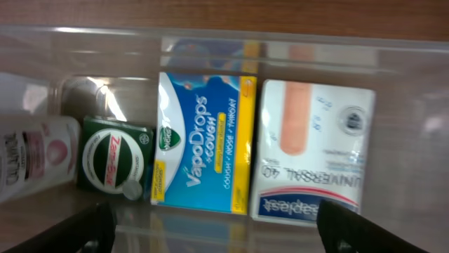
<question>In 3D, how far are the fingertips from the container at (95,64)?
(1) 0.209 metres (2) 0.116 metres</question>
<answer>(1)</answer>
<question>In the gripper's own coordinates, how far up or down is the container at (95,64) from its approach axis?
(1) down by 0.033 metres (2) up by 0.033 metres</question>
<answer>(2)</answer>
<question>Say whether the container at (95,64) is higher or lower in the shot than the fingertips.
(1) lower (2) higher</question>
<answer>(2)</answer>
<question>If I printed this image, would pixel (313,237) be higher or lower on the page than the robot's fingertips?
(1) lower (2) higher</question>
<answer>(1)</answer>
